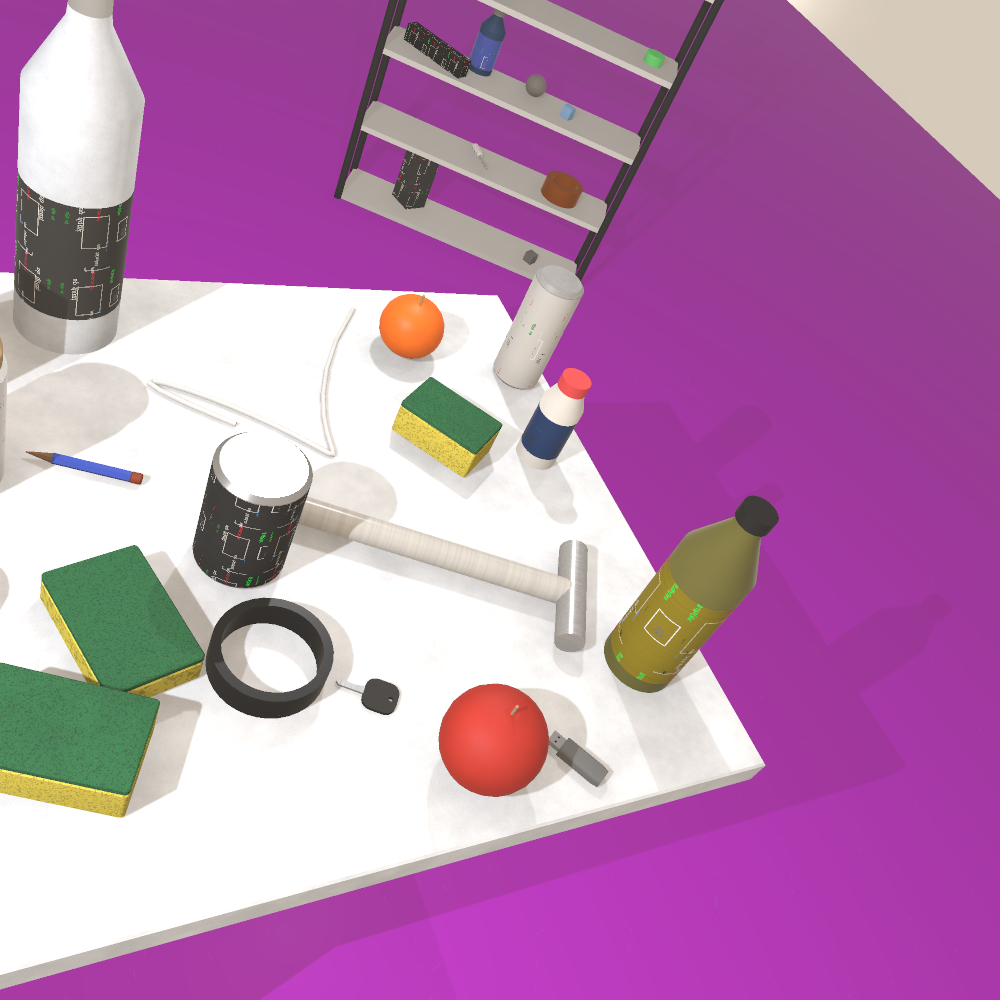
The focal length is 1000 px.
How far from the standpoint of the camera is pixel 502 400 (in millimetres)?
1075

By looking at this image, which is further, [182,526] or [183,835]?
[182,526]

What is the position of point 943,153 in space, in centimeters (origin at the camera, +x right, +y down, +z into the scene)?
(234.0, -182.9, 528.2)

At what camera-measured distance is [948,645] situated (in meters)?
2.548

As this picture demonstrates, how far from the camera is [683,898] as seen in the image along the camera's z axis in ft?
5.886

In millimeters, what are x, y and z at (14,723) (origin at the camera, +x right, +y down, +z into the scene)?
(-302, 139, 623)

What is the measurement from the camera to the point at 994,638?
2.637 meters

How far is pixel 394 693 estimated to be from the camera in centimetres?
77.9

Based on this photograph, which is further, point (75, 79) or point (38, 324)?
point (38, 324)

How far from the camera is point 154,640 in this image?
2.319ft

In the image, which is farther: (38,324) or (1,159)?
(1,159)

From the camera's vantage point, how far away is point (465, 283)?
112.13 inches

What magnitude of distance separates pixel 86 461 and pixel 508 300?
2.157 metres

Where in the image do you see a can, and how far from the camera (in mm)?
(538, 326), 1034 mm

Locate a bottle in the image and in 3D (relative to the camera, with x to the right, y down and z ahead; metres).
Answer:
[689, 598], at (0.150, 0.078, 0.790)

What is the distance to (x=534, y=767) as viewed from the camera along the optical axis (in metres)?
0.718

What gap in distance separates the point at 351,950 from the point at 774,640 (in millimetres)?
1231

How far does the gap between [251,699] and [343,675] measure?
8.6 centimetres

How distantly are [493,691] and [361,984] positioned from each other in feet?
3.250
